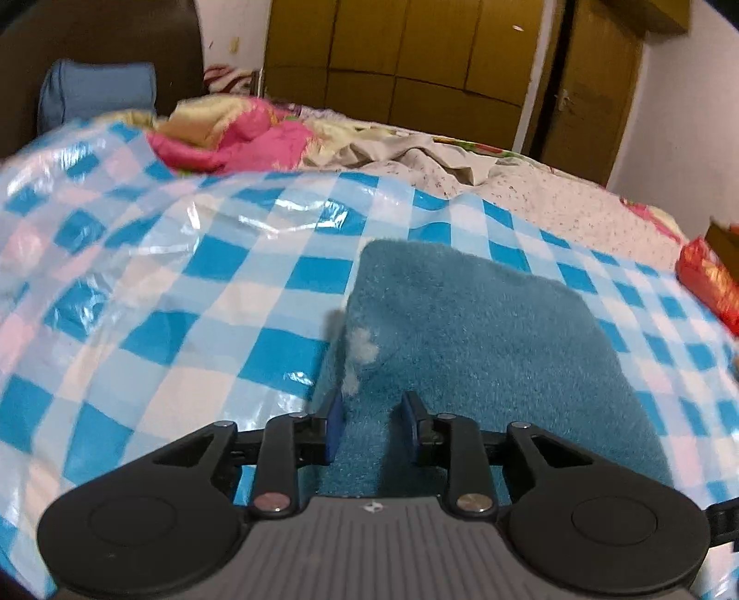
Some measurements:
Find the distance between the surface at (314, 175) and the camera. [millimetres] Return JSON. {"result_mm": 438}
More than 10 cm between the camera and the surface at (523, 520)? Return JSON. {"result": false}
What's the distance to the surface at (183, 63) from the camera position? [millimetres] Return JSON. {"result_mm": 774}
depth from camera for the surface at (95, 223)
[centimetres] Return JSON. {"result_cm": 28.7}
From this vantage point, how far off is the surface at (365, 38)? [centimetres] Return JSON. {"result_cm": 150.3}
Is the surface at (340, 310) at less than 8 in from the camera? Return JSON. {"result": false}
